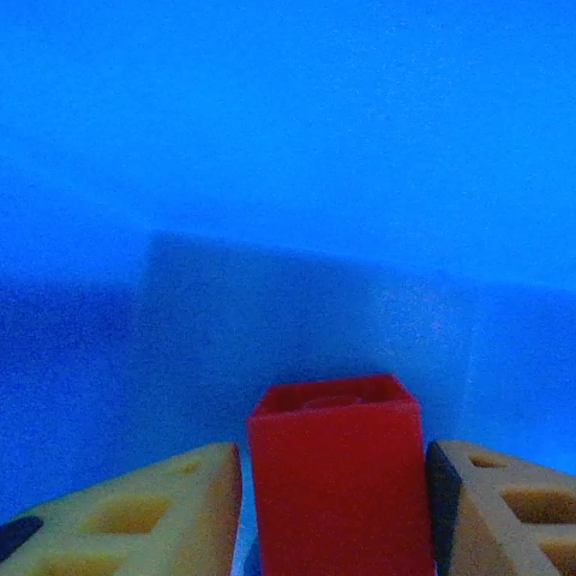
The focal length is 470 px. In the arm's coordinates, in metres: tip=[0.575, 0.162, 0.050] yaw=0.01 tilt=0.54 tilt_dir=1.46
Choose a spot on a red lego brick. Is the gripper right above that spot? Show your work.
Red lego brick: pixel (336, 444)
Spot straight below the gripper: (334, 467)
Offset right in the picture ≈ -0.001 m
Offset up in the picture ≈ 0.007 m
Picture right, in the arm's axes = (cos(yaw), sin(yaw)) = (cos(0.01), sin(0.01)) = (1.000, 0.010)
Picture up, in the arm's axes = (-sin(yaw), cos(yaw)) = (-0.010, 1.000)
Move = offset right × picture right + offset up × picture up = -0.001 × (1.000, 0.010) + 0.007 × (-0.010, 1.000) = (-0.001, 0.007) m
New position = tip + move = (0.575, 0.162) + (-0.001, 0.007) = (0.574, 0.169) m
Distance to move = √((-0.001)² + 0.007²) = 0.007 m
Lined up (within 0.02 m)? 0.007 < 0.02, so yes
